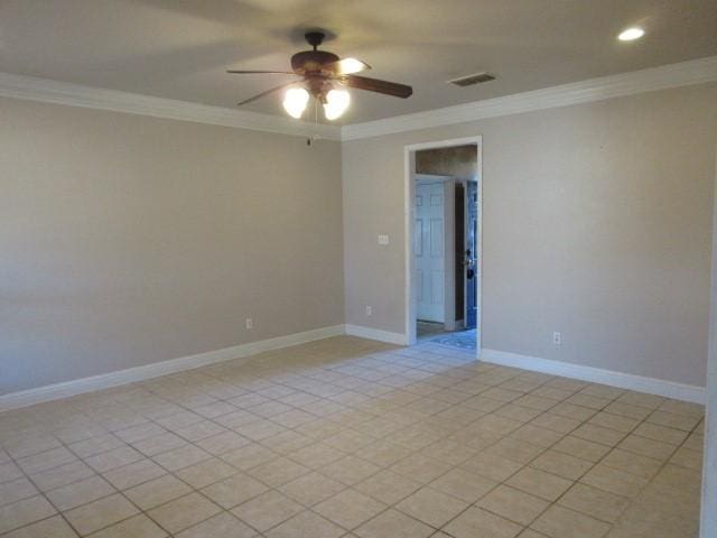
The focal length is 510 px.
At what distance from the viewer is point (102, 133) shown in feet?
14.6

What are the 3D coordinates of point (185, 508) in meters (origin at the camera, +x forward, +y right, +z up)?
(2.67, -0.90, -1.25)

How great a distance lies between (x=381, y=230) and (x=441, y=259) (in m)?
1.25

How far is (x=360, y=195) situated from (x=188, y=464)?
3.94 metres

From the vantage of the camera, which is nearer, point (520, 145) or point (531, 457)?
point (531, 457)

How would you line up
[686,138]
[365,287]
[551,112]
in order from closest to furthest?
[686,138] → [551,112] → [365,287]

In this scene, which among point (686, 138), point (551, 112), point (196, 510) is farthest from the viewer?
point (551, 112)

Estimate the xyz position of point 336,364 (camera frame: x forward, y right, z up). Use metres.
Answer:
(5.21, -0.22, -0.97)

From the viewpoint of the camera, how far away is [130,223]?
4.67 meters

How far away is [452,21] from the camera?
9.85ft

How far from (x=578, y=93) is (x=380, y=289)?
119 inches

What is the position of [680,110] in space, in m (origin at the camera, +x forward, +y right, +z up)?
(3.94, 2.48, 1.22)

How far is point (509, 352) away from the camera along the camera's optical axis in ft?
16.8

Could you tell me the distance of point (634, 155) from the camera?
4.18 m

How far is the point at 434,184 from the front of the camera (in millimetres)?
7082

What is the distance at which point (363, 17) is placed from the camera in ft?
9.50

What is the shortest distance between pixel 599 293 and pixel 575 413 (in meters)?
1.15

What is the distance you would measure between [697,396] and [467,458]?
2152 mm

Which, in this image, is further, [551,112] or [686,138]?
[551,112]

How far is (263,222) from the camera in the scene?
18.6 feet

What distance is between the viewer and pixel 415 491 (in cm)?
280

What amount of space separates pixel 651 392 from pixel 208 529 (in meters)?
3.61

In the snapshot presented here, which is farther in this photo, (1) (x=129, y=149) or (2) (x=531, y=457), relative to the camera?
(1) (x=129, y=149)
